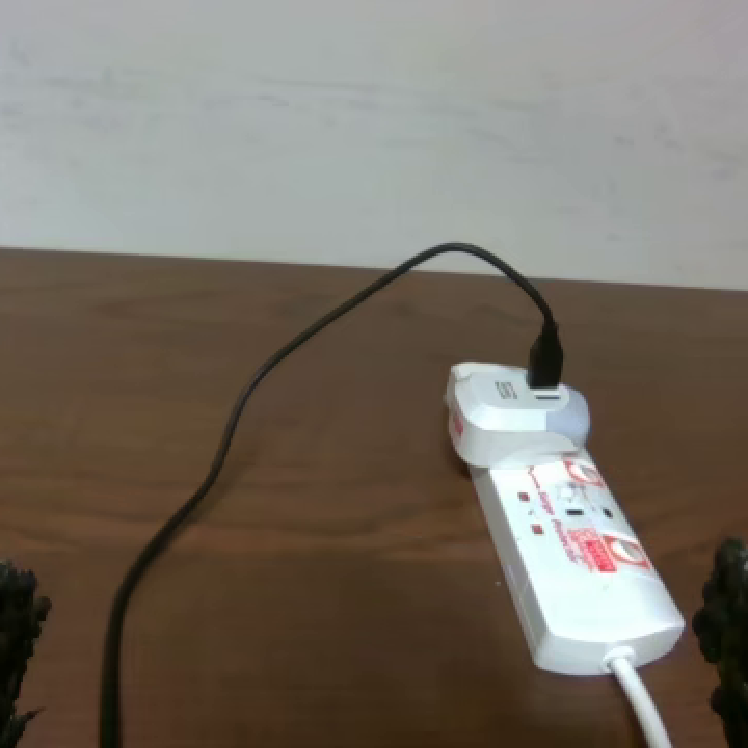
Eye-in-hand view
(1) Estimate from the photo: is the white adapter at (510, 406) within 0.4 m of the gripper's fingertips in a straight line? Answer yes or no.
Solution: Yes
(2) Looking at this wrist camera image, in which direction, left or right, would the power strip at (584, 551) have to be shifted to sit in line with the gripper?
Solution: Left
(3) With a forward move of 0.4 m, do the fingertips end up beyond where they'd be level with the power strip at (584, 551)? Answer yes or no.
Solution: Yes
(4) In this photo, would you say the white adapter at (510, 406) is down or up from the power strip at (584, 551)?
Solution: Up
